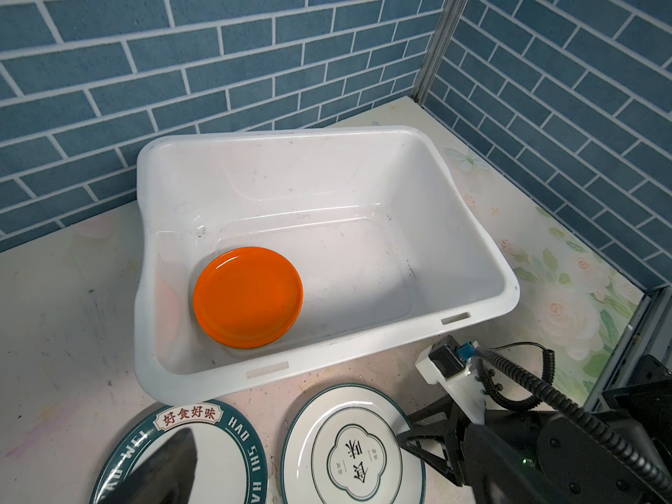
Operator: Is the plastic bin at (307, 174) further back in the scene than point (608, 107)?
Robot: no
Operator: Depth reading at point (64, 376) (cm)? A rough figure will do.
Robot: About 33 cm from the camera.
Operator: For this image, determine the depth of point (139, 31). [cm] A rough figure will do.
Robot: Roughly 37 cm from the viewpoint.
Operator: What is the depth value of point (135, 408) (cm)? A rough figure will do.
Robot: Around 33 cm.
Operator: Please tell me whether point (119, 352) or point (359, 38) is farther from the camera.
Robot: I think point (359, 38).
